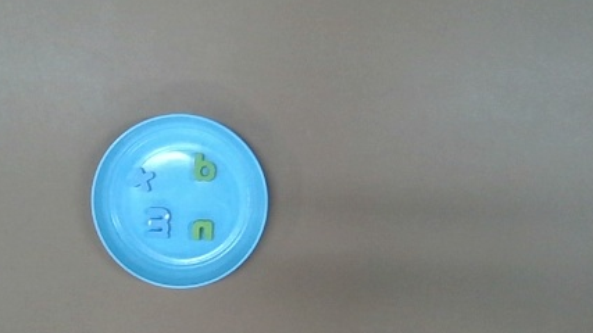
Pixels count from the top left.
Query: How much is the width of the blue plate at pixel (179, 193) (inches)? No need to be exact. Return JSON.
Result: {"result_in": 8}
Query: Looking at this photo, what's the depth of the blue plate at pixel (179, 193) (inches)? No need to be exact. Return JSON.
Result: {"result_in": 25}
